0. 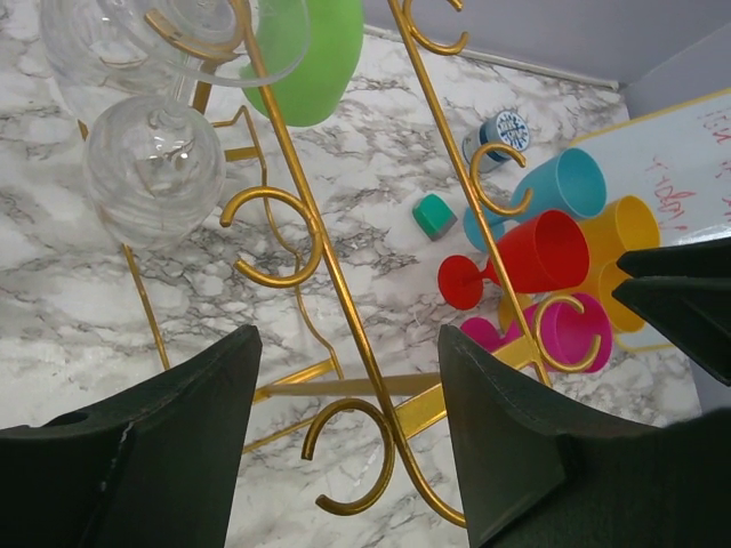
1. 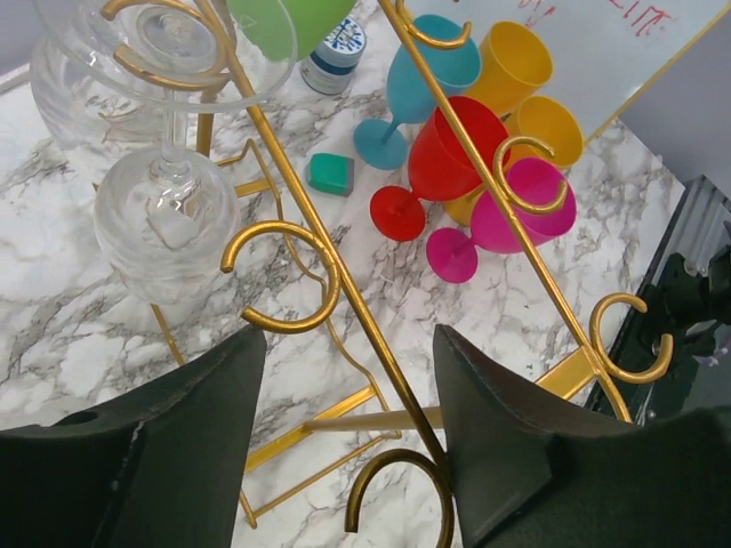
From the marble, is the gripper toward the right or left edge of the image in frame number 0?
Right
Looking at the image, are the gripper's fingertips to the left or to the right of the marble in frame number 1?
Right
